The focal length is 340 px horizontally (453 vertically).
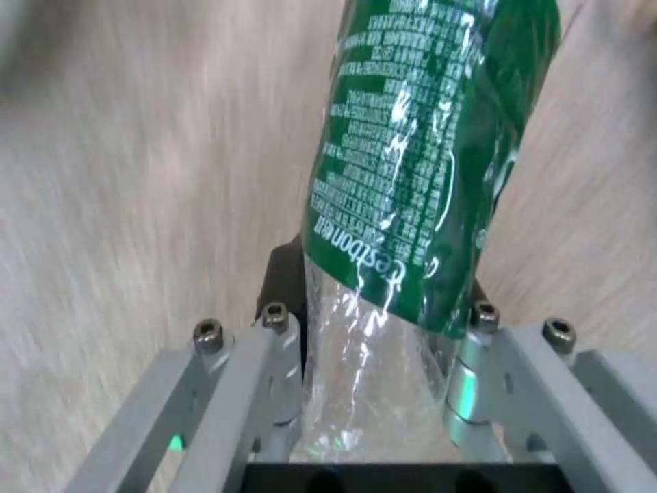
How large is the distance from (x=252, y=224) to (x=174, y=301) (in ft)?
0.216

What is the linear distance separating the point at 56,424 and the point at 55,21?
0.218m

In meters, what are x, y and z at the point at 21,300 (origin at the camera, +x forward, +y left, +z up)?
(0.235, 0.217, -0.027)

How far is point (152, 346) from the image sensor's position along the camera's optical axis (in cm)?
22.5

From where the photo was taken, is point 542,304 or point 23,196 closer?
point 542,304

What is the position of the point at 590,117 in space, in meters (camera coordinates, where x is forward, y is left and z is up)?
(0.213, -0.166, 0.063)

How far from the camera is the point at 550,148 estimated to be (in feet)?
0.705

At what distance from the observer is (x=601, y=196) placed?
0.210 metres

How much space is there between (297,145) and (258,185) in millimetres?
33

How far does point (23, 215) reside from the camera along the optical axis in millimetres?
240

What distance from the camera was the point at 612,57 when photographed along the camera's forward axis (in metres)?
0.211

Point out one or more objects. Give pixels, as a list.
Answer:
- clear bottle (417, 157)

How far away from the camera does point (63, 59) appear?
0.808 feet

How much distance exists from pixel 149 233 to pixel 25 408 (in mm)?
122

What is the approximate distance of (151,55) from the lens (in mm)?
241

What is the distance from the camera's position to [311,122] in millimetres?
227
